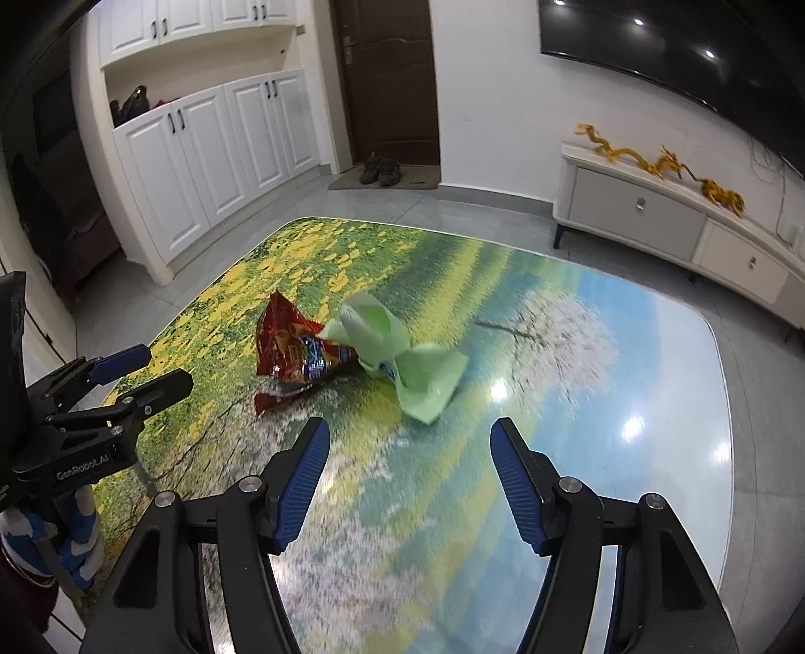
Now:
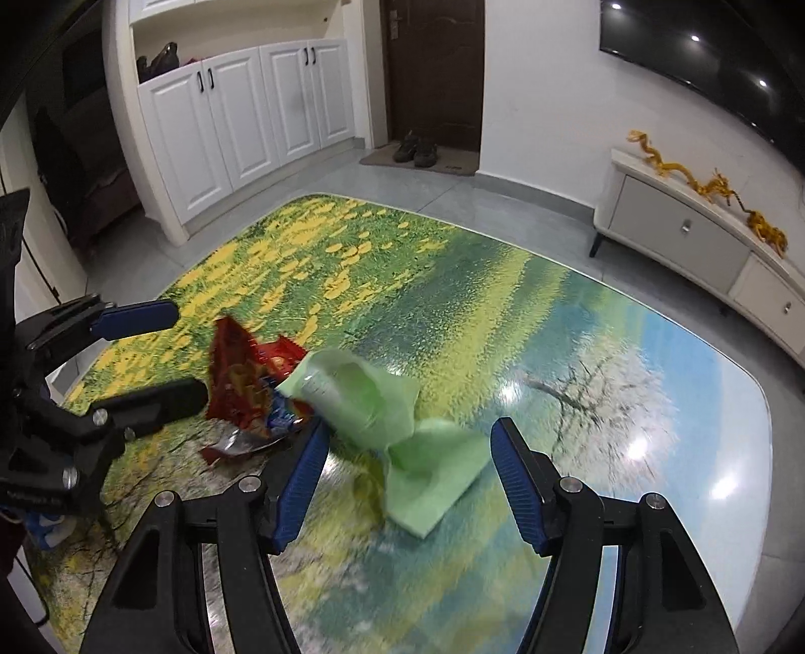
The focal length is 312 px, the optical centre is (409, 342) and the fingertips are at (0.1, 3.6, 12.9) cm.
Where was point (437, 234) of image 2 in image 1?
[409, 237]
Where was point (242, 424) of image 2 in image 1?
[284, 377]
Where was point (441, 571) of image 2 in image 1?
[445, 455]
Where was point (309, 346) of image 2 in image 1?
[325, 324]
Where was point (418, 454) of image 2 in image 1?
[416, 368]
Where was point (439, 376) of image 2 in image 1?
[422, 328]
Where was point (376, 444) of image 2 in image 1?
[388, 356]
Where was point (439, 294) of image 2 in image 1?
[416, 278]
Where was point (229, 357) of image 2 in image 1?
[276, 322]
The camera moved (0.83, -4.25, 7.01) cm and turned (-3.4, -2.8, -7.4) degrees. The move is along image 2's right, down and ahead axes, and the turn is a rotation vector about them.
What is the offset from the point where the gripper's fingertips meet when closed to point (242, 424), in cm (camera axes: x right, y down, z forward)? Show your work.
Same point in image 1: (284, 377)
Lens distortion: too large to triangulate
Depth ≈ 14.3 cm
Right of the camera ≈ -8.8 cm
Down from the camera ≈ 4.3 cm
Offset = (right, down, depth) - fingertips = (-8.8, 4.3, 14.3) - (0.1, 3.6, 12.9) = (-8.9, 0.7, 1.4) cm
Would closing now pinch that exact spot? no
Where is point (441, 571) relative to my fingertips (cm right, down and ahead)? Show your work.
Same point in image 1: (445, 455)
Lens distortion: too large to triangulate
Depth ≈ 11.0 cm
Right of the camera ≈ 1.4 cm
Down from the camera ≈ 10.1 cm
Offset = (right, down, depth) - fingertips = (1.4, 10.1, 11.0) - (0.1, 3.6, 12.9) = (1.3, 6.5, -1.9) cm
Would closing now pinch that exact spot? no
